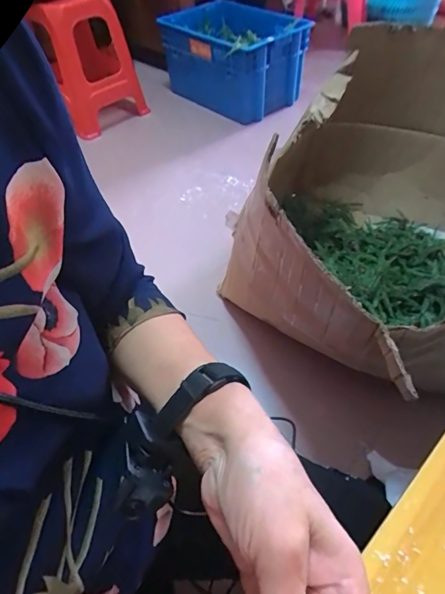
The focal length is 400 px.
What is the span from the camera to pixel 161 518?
0.39 metres

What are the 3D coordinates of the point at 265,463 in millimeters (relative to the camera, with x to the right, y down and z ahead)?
(21, 82, 197)

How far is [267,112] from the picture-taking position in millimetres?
1730

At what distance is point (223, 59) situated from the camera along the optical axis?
150.6 centimetres

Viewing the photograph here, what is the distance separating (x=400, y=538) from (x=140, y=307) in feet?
0.88

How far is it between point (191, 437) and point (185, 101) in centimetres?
186.1

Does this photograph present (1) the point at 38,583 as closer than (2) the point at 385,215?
Yes

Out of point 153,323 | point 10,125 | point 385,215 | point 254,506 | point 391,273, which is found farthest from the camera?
point 385,215

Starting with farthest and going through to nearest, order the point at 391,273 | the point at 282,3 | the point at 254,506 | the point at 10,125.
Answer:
1. the point at 282,3
2. the point at 391,273
3. the point at 10,125
4. the point at 254,506

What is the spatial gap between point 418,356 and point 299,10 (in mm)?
1886

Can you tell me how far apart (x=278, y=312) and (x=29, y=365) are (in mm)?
594

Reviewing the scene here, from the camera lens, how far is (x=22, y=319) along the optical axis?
0.705 ft

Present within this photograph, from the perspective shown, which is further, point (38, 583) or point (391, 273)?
point (391, 273)

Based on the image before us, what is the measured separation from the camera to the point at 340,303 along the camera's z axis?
0.56 m

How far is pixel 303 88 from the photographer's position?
1.90 meters

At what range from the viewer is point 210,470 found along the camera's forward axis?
0.22 metres

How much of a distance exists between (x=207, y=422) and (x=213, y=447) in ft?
0.05

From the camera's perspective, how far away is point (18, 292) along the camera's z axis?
209 mm

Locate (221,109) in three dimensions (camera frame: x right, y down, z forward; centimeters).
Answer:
(-0.4, -80.8, 173.1)

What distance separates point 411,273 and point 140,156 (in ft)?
4.32

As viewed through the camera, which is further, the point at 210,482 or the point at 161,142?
the point at 161,142

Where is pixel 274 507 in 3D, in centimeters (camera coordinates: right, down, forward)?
(2.4, 9.7, 18.3)

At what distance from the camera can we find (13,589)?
24.3 centimetres
